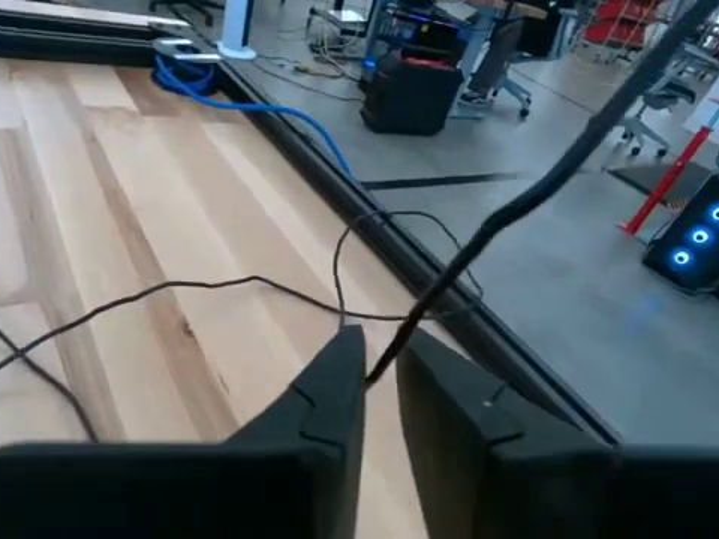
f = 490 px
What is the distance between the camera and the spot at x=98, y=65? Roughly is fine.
About 45 cm
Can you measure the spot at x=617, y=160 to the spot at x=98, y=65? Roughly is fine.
About 370 cm
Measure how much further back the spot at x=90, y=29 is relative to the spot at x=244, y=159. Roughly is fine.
About 9 cm
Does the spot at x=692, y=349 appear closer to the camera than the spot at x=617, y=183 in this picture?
Yes
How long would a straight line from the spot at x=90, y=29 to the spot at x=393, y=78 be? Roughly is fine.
About 222 cm
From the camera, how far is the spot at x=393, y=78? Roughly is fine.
About 251 cm
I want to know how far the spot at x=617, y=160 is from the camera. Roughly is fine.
About 347 cm
